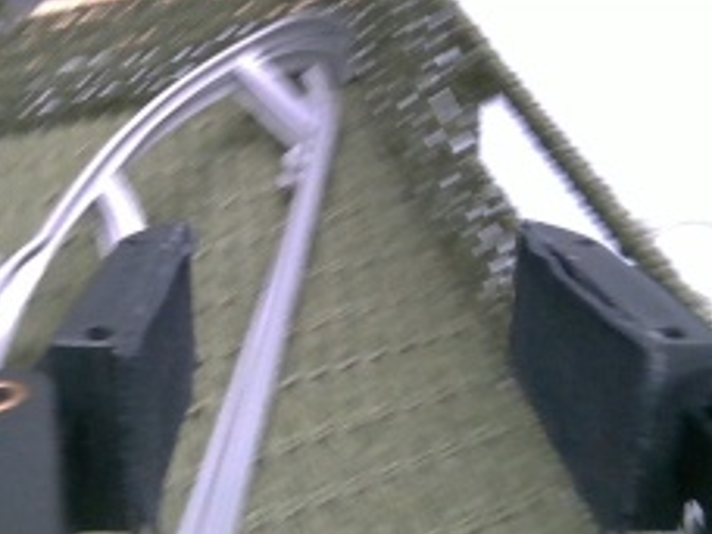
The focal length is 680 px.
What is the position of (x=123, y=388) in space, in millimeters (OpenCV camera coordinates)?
(-24, 13, 69)

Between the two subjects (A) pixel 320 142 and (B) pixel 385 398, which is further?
(A) pixel 320 142

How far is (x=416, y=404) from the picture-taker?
0.904ft

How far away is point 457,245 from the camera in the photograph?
0.30 metres

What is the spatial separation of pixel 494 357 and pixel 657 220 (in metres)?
0.12

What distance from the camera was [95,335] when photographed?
0.07 meters

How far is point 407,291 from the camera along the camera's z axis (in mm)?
304

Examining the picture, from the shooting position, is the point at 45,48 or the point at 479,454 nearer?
the point at 479,454

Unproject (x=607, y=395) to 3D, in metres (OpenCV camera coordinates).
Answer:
(0.028, 0.014, 0.079)

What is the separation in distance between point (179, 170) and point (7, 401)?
280 millimetres

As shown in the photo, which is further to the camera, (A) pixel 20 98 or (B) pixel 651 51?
(B) pixel 651 51

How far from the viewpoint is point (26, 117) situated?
0.33 metres

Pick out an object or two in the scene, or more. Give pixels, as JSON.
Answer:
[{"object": "grey hanger", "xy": [263, 335]}]

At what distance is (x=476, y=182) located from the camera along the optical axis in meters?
0.27

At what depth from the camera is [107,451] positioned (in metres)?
0.07

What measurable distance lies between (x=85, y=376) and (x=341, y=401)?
210 millimetres

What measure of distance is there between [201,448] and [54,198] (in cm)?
14.8

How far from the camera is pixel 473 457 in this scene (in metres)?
0.27
